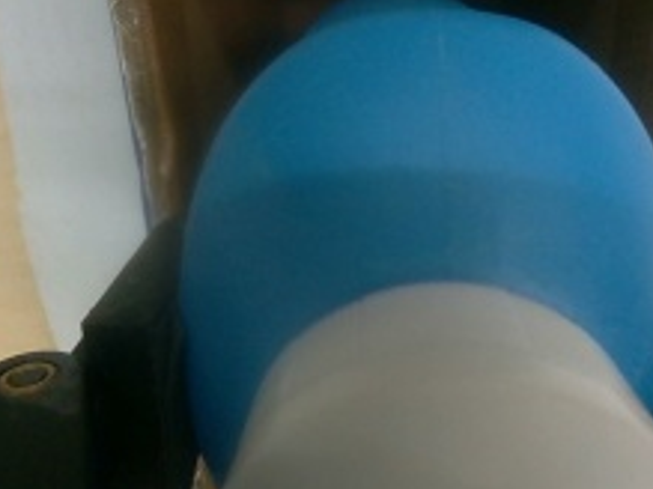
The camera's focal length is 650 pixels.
What's the range from the camera to the spot at x=433, y=156 (mm)?

71 millimeters

What's the range from the camera to the box at x=147, y=31 (mm)?

116 millimeters

What's the range from the camera to the bottle at x=430, y=222 (mm)?

70 millimeters

What's the range from the camera to the spot at x=34, y=204 (mm)?

314 millimeters

What's the range from the camera to the spot at x=565, y=254 (mm)?

72 millimeters

